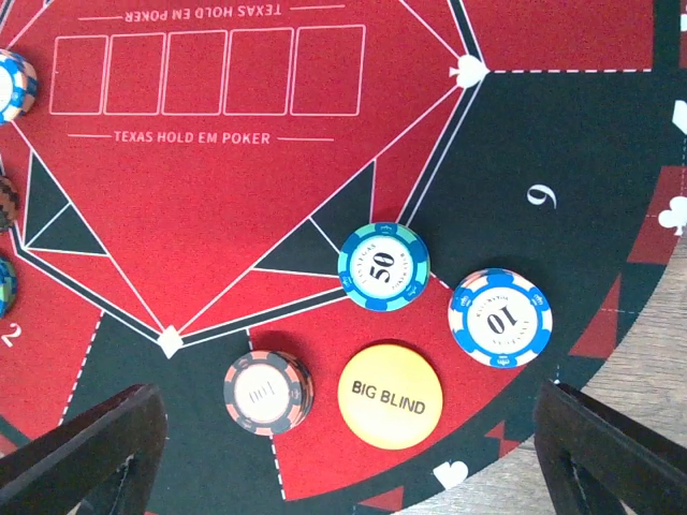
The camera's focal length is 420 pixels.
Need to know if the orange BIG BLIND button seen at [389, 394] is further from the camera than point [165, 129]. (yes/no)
No
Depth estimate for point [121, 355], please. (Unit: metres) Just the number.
0.229
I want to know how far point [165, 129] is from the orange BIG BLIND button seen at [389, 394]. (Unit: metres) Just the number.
0.181
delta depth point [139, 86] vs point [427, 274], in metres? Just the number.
0.044
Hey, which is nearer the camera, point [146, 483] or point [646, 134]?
point [146, 483]
